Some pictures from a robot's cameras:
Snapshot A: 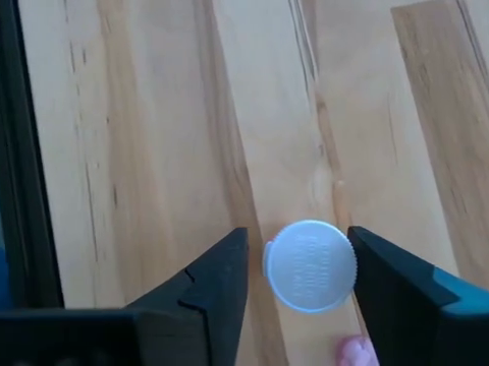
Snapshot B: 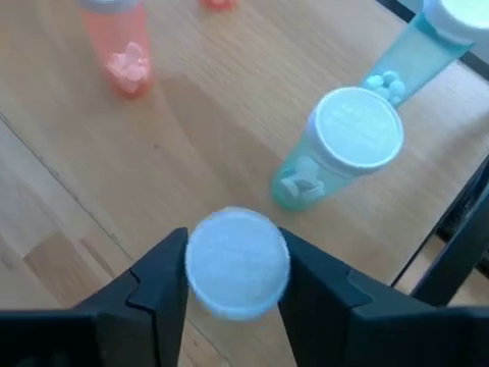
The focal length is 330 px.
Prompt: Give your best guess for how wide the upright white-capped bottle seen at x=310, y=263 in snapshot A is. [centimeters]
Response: 2.5

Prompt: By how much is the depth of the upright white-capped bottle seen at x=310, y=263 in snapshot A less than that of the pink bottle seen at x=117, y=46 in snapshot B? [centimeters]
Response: 4.5

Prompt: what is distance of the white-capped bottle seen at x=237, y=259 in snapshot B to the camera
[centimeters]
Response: 8.0

